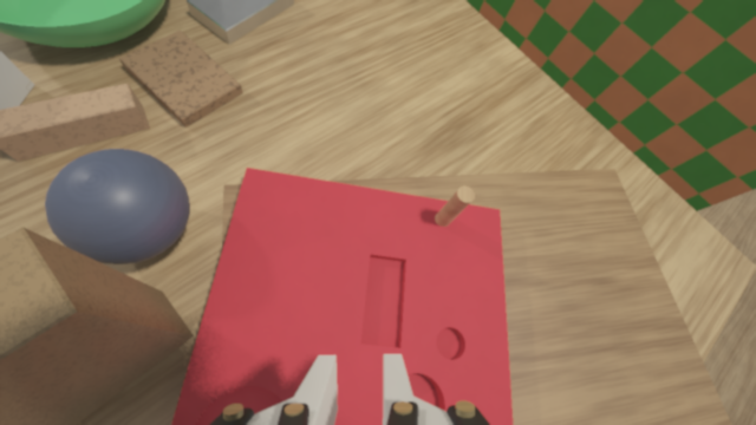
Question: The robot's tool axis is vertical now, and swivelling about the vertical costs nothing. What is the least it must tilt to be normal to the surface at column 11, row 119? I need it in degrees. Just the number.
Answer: 0

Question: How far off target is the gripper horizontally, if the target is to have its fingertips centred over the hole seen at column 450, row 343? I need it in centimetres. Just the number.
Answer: 6.5

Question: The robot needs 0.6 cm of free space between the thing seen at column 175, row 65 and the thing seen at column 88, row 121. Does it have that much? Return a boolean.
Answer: True

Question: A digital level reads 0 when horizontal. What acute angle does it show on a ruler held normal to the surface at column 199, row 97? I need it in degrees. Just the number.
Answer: 90

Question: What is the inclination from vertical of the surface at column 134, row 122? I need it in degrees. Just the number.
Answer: 0

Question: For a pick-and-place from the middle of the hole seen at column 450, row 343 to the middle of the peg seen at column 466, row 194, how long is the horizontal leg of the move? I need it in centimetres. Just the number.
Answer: 7.9

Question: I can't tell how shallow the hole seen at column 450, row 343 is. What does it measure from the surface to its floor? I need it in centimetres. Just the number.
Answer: 0.7

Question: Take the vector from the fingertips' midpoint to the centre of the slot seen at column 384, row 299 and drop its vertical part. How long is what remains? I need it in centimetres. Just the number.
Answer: 4.8

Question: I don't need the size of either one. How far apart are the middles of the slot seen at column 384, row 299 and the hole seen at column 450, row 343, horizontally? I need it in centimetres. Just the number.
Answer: 4.7

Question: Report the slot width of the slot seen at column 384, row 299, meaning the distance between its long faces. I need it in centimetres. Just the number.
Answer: 2.3

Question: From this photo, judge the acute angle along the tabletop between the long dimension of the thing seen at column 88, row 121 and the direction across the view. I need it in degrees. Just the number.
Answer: 27

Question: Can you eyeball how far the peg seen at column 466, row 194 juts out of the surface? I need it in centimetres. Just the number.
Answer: 4.0

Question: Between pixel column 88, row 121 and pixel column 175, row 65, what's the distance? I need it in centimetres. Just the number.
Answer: 7.2

